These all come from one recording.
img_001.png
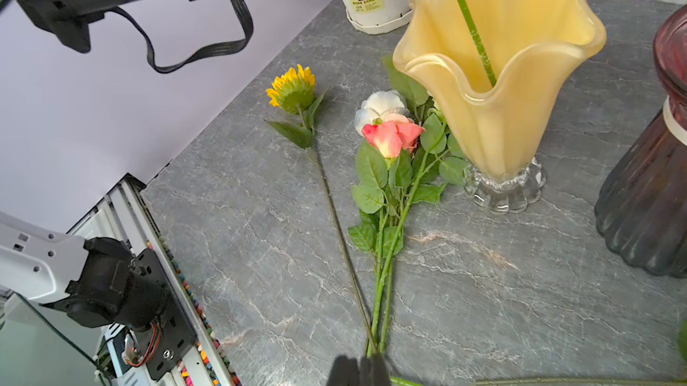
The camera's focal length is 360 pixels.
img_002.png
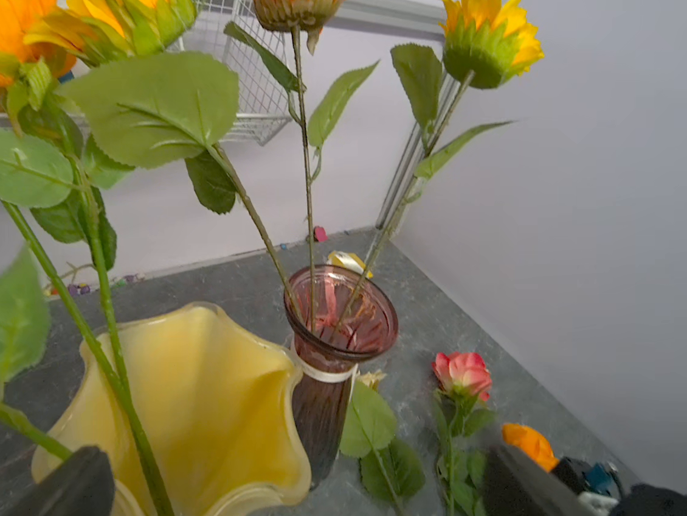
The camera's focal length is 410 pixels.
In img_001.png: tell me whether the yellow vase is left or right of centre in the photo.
right
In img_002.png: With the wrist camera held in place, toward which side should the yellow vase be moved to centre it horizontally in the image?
right
